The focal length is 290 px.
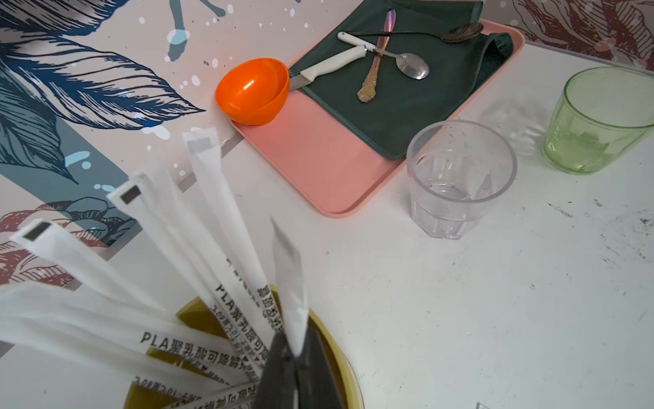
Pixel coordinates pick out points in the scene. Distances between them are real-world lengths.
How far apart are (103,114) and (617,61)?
714mm

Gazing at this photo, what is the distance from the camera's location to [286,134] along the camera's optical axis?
0.426m

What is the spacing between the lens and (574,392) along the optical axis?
259 mm

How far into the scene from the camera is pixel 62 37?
27.3cm

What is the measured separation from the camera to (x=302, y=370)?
80 mm

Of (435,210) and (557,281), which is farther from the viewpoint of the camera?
(557,281)

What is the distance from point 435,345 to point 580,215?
7.38 inches

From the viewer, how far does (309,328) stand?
3.81 inches

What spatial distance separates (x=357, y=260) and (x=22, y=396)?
0.393 m

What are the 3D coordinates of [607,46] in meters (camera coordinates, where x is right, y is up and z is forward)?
(0.398, 0.214, 0.451)

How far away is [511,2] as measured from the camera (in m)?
0.480

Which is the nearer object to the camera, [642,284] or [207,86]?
[642,284]

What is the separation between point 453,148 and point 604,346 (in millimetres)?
185

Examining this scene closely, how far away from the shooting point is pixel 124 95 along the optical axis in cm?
34.3

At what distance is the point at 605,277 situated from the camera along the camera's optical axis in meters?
0.291

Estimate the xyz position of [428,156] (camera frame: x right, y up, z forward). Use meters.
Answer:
(0.099, 0.047, 0.306)

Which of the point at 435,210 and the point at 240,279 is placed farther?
the point at 435,210

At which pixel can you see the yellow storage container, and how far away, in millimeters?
(197,318), 167 millimeters
